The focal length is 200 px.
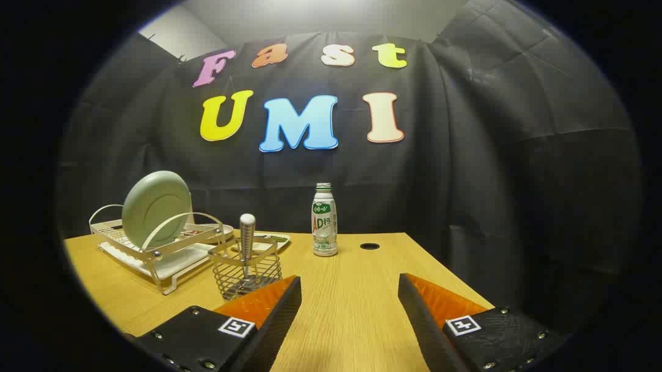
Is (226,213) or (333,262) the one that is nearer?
(333,262)

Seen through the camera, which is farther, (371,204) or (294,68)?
(294,68)

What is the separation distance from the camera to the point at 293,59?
888 mm

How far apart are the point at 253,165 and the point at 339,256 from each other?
617 mm

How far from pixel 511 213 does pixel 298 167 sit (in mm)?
822

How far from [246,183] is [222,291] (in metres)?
0.664

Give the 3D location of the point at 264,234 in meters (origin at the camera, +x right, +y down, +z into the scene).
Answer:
(-0.223, 0.177, 0.622)

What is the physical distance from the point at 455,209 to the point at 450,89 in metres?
0.639

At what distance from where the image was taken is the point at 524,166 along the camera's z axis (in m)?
0.402

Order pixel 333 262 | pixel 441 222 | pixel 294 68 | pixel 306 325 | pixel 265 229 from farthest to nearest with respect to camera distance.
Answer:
pixel 294 68 > pixel 265 229 > pixel 441 222 > pixel 333 262 > pixel 306 325

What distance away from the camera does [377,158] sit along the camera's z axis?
0.807m

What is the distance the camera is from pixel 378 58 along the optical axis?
0.866 metres

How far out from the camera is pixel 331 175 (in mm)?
815

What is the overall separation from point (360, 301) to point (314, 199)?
0.289 meters

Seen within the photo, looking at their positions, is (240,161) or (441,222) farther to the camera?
(240,161)

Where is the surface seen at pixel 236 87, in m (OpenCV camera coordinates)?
(-0.528, -0.618, 0.883)

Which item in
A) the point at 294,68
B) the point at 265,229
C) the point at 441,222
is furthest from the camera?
the point at 294,68

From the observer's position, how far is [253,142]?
846 millimetres

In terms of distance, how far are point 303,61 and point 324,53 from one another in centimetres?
12.9

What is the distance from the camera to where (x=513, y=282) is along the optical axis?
0.358 metres

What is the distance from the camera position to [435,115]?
2.500 feet

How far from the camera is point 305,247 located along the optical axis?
50.9 cm

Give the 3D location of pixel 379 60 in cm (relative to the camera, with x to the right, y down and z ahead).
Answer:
(23.5, -78.9, 86.3)
